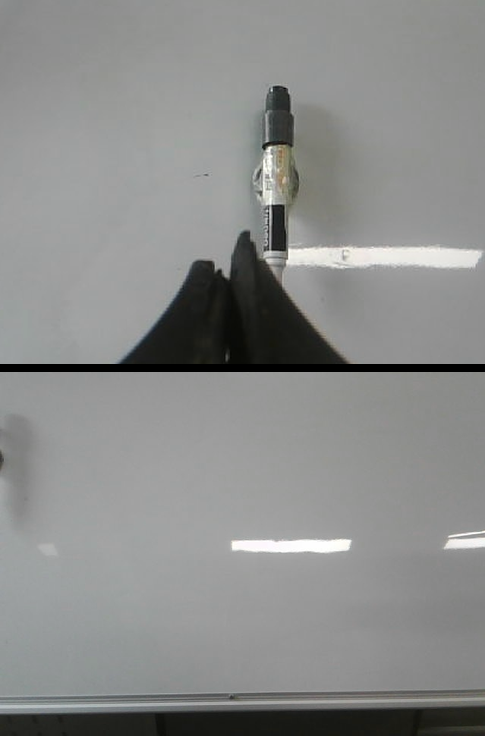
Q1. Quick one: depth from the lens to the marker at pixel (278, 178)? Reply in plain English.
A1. That's 14.2 inches.

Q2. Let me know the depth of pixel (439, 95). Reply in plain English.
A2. The camera is 15.7 inches from pixel (439, 95).

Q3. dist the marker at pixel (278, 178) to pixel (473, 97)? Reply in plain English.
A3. It's about 5.9 inches.

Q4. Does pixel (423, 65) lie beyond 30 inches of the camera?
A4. nope

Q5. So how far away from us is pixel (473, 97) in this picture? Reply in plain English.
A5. I'd estimate 15.6 inches.

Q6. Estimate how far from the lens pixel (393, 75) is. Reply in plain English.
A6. Maybe 15.8 inches.

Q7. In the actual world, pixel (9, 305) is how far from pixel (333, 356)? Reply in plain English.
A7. 13.0 inches

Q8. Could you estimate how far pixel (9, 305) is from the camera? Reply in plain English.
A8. Depth: 14.6 inches.

